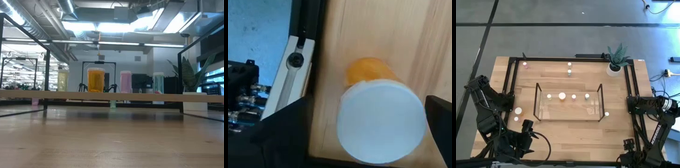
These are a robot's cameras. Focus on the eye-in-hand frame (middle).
**State the distance between the gripper fingertips and the upright orange bottle at (380, 115). (in cm)**
Around 1.7 cm, I'd say.

